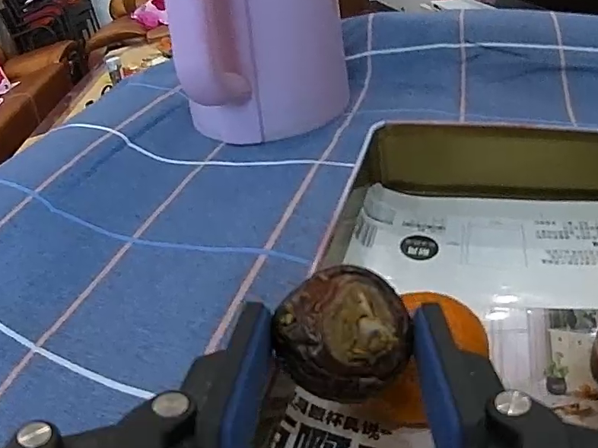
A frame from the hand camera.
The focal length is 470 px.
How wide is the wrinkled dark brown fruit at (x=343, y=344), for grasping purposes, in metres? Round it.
0.03
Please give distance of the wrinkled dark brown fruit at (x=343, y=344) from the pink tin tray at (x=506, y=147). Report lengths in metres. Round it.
0.17
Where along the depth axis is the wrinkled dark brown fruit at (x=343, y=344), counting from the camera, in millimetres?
108
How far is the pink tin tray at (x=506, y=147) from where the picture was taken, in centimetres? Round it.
24
